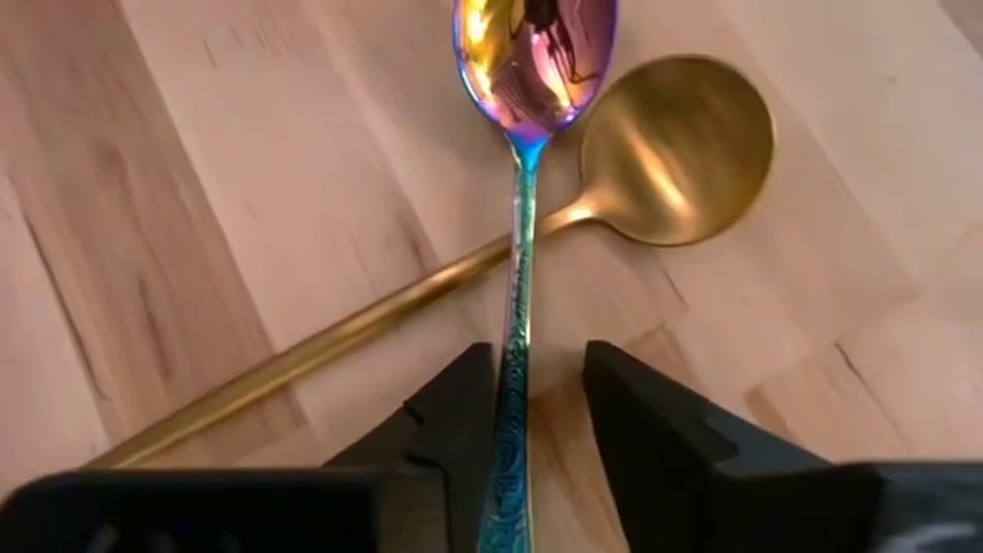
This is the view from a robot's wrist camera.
How far ahead, along the approach direction, is the iridescent purple spoon at column 526, row 185 from the gripper fingers? No need to be exact.
12 mm
in gripper-cam coordinates, is the iridescent purple spoon at column 526, row 185 an up move or a down move?
Options: down | up
up
what in-plane offset gets the end effector aligned with the gold spoon at column 661, row 154 in the wrist cam view
Options: left 22 mm / down 44 mm | left 22 mm / up 44 mm | right 22 mm / down 44 mm | right 22 mm / up 44 mm
right 22 mm / up 44 mm
The gold spoon at column 661, row 154 — depth?
Options: 58 mm | 100 mm
100 mm
sideways move needed to align with the iridescent purple spoon at column 526, row 185? No need to be exact.
left 5 mm
